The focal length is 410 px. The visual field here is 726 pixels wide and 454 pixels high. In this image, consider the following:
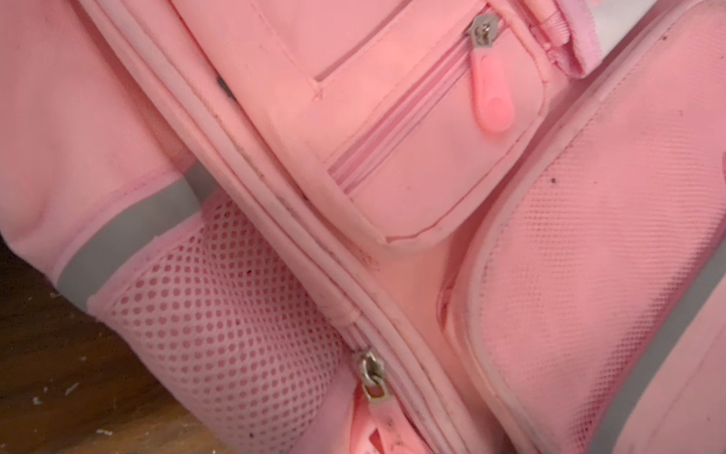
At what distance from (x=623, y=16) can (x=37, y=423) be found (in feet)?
0.811

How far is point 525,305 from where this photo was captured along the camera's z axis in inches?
6.04

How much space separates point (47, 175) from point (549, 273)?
0.158 metres

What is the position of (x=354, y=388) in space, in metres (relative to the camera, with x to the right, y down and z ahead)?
(-0.003, 0.044, 0.123)

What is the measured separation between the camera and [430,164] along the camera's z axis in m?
0.128

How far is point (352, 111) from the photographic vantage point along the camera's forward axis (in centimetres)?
11.3

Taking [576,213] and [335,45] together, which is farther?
[576,213]

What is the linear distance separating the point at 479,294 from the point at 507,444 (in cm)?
5.1

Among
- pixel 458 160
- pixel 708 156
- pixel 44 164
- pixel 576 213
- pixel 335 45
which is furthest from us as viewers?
pixel 708 156

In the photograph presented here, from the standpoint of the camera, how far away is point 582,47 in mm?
159

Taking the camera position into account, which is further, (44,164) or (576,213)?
(576,213)

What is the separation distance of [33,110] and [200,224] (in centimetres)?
4.8

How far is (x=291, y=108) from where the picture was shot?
0.337ft

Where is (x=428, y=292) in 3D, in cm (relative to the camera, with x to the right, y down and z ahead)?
(1.9, 1.9, 13.7)

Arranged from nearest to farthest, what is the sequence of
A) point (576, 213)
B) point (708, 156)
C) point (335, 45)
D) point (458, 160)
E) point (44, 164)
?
point (44, 164), point (335, 45), point (458, 160), point (576, 213), point (708, 156)

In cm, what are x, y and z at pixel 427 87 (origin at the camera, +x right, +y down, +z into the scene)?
(1.8, -3.9, 12.7)

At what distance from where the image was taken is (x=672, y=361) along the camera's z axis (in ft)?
0.592

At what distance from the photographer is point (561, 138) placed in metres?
0.160

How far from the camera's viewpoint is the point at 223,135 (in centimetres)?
9.4

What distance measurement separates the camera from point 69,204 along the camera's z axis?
83 mm

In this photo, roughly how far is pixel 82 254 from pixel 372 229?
7.4cm

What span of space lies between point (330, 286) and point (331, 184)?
1.01 inches
